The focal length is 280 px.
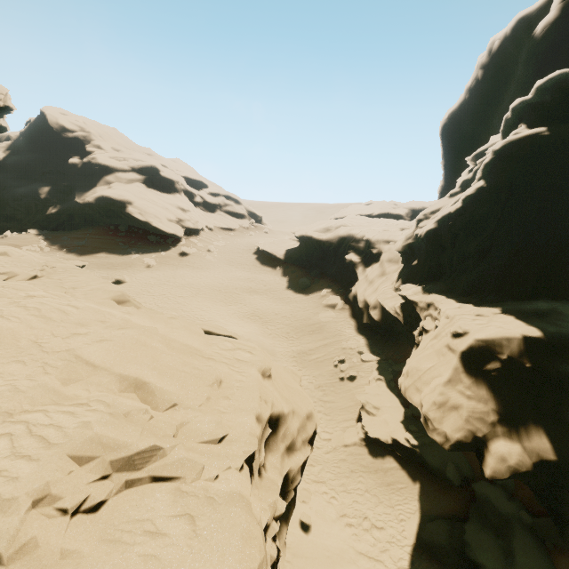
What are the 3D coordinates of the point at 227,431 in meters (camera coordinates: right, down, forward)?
(-1.02, 2.63, 5.08)

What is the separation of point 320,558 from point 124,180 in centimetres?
5171

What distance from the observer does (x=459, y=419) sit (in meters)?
8.89

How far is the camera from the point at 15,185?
4425 cm

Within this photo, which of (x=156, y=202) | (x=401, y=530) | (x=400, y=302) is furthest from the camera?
(x=156, y=202)

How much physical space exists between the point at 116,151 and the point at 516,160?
57410 mm

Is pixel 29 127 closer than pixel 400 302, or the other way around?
pixel 400 302

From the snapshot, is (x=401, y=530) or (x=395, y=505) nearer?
(x=401, y=530)

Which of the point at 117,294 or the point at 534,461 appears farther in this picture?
the point at 117,294

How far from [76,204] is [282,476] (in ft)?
166

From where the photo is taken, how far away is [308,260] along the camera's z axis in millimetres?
36594

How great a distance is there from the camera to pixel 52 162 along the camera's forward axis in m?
46.6

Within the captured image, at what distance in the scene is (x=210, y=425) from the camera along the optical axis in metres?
5.05

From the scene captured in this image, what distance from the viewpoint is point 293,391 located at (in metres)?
8.49

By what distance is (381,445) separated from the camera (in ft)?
45.4

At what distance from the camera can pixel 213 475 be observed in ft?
13.8

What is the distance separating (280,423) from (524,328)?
9204mm

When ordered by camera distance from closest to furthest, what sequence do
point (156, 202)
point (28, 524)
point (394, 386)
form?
point (28, 524) → point (394, 386) → point (156, 202)

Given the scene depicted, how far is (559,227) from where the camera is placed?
11773 mm

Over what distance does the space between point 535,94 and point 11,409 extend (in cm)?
2126

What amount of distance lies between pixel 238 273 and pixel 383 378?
23874 millimetres

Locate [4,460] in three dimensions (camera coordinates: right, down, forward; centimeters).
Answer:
(-340, 213, 346)

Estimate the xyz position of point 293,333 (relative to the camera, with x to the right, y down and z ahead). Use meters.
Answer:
(0.81, 4.28, 24.67)
